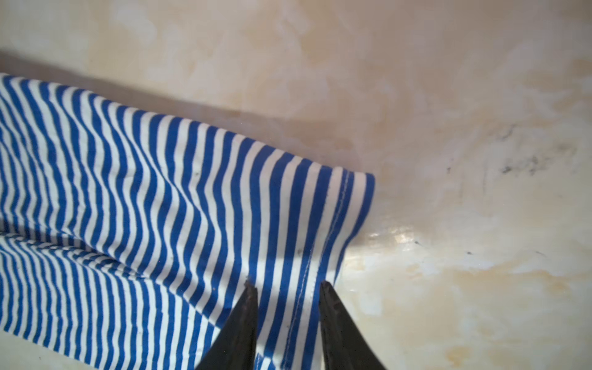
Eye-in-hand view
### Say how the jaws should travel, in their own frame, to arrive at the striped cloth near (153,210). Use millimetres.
Left by 76 mm / up by 18 mm / forward by 37 mm

